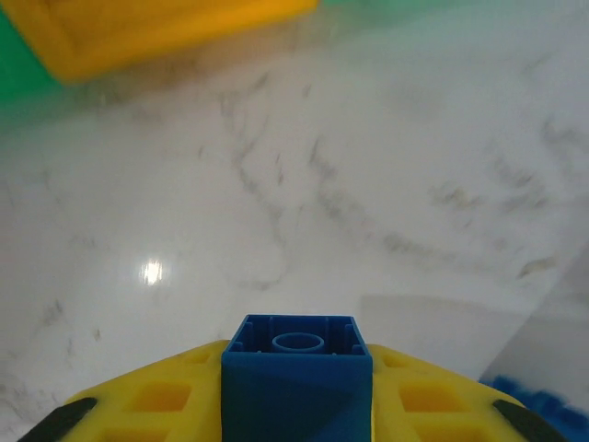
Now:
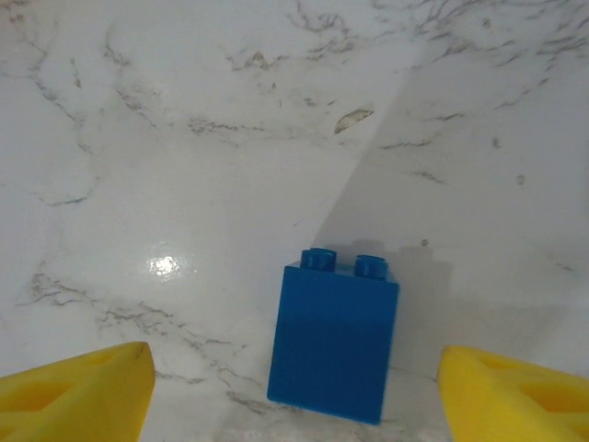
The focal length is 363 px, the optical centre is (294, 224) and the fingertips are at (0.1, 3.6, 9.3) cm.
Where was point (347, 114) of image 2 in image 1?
[531, 262]
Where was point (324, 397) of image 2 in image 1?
out of view
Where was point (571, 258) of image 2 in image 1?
out of view
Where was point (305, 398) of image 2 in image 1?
out of view
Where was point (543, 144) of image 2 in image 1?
out of view
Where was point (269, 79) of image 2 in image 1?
[464, 217]
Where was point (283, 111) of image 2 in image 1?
[474, 248]
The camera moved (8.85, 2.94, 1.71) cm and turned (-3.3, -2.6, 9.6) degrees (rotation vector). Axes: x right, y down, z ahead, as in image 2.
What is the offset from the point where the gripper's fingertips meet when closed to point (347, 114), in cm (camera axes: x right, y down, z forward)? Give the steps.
In image 1: (531, 262)
Lens distortion: small
With the camera's turn undone = (531, 262) rotated by (3.3, 2.6, -9.6) degrees = (556, 199)
Parallax in x = 556 - 347 = 209 px
Pixels from centre = 556 - 294 = 262 px
Depth = (focal length × move right - pixels from centre × move ahead) / parallax = (363 × 8.85 - 262 × 1.71) / 209 = (3212.55 - 448.02) / 209 = 2764.53 / 209 = 13.2 cm
Right of the camera = (x - centre x) × depth / focal length = (347 - 294) × 13.2 / 363 = 1.9 cm
Down from the camera = (y - centre y) × depth / focal length = (114 - 224) × 13.2 / 363 = -4.0 cm
Offset = (right, down, depth) - fingertips = (1.9, -4.0, 13.2) - (0.1, 3.6, 9.3) = (1.8, -7.6, 3.9) cm
Would closing now pinch that exact spot? no
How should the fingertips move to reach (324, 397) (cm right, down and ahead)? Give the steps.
In image 1: out of view, so can't triangulate
Estimated depth ≈ 9.8 cm
Right of the camera = (x - centre x) × depth / focal length = (324 - 294) × 9.8 / 363 = 0.8 cm
Down from the camera = (y - centre y) × depth / focal length = (397 - 224) × 9.8 / 363 = 4.7 cm
Offset = (right, down, depth) - fingertips = (0.8, 4.7, 9.8) - (0.1, 3.6, 9.3) = (0.7, 1.1, 0.5) cm
Would closing now pinch that exact spot? maybe
